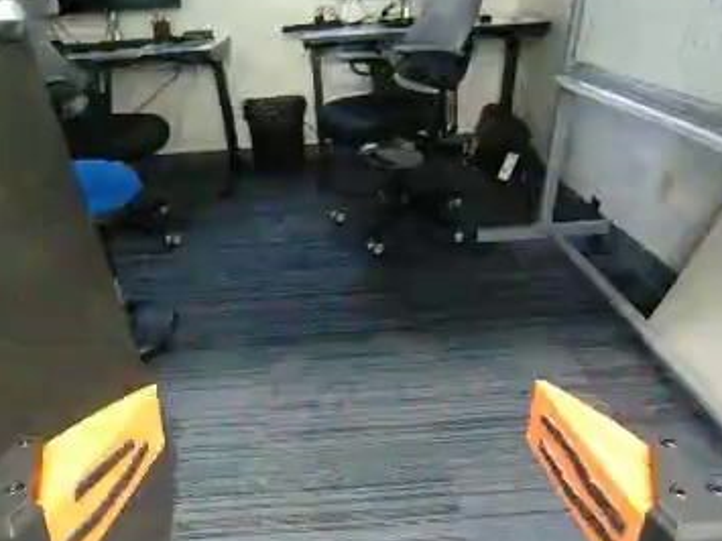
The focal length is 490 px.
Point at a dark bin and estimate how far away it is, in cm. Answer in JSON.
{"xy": [275, 116], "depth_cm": 279.8}
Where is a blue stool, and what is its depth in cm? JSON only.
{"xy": [108, 186], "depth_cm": 129.2}
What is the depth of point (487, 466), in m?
1.13
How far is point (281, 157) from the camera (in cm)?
293.6
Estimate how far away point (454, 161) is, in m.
2.90
